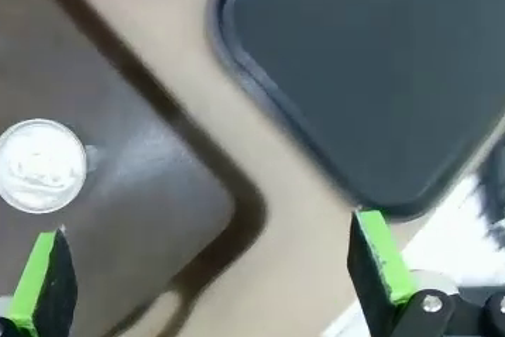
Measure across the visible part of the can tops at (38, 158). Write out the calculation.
Actual size ≈ 5.2 cm
Endpoints: (38, 119), (38, 213)
Size in pixels = 213 - 119 = 94 px
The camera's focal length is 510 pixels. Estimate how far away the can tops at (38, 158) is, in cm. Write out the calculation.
Distance from the camera = focal length · actual size / size in pixels = 510 · 5.2 / 94 = 28.2 cm
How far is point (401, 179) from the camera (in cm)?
40.8
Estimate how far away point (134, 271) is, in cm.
38.0
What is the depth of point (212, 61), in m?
0.403
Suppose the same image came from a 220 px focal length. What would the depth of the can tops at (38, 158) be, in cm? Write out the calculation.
Distance from the camera = focal length · actual size / size in pixels = 220 · 5.2 / 94 = 12.2 cm
